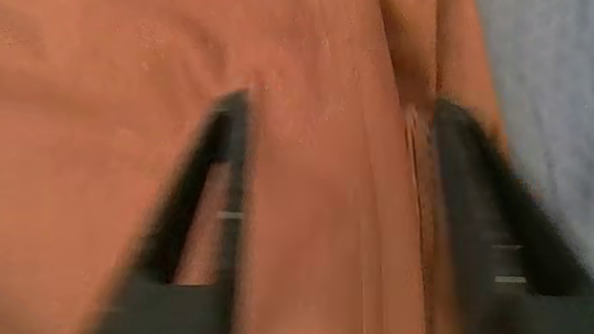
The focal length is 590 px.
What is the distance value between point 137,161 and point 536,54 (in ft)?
0.461

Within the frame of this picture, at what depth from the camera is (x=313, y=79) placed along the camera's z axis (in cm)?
17.5

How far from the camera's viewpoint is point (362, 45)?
0.167 metres

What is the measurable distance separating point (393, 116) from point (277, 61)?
0.044 meters

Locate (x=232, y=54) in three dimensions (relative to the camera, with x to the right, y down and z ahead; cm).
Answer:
(-2.2, -3.7, 19.1)

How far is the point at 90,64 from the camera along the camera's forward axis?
199mm

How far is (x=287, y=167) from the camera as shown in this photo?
17.6 centimetres

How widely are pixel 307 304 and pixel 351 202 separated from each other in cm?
3.1

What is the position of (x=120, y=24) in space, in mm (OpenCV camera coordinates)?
(-61, -49, 197)

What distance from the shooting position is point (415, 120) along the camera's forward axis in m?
0.177

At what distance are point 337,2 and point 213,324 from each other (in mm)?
121

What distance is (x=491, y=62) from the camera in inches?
7.78

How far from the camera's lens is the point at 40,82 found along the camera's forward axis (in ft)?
0.662

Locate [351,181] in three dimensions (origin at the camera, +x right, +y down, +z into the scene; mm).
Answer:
(15, 4, 164)

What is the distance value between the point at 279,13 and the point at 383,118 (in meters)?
0.052

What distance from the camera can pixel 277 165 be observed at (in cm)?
17.8

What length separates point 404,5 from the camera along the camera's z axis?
0.185m

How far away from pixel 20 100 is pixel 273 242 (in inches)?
4.24
